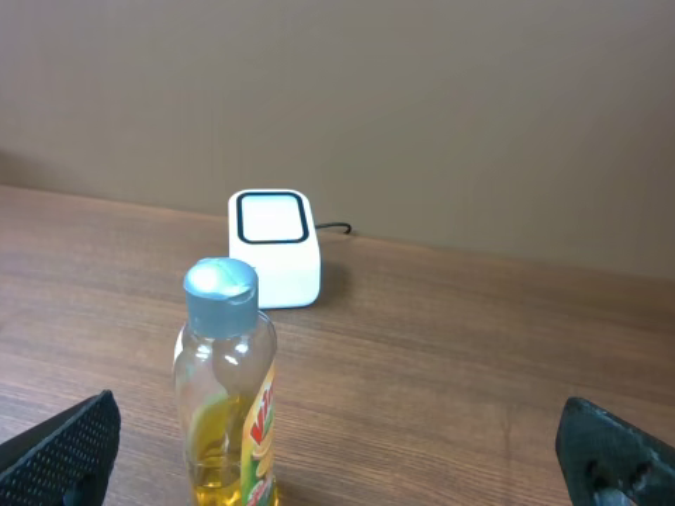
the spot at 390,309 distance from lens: 47.8 cm.
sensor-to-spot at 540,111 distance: 52.9 cm.
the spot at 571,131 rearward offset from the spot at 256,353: 33.1 cm.
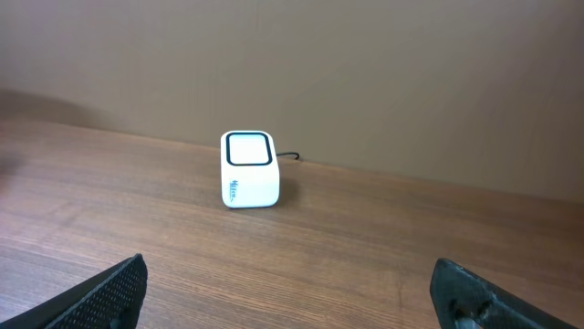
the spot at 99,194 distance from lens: 47.1 cm.
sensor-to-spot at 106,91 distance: 69.9 cm.
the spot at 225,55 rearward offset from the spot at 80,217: 18.3 cm.
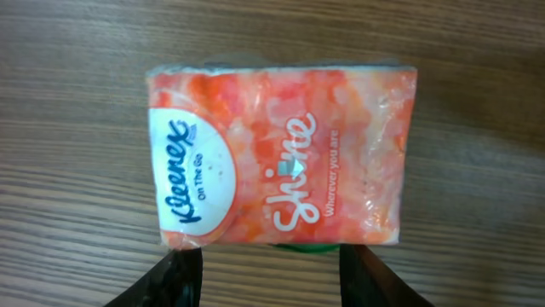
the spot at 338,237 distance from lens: 7.3 cm.
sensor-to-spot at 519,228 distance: 19.8 cm.
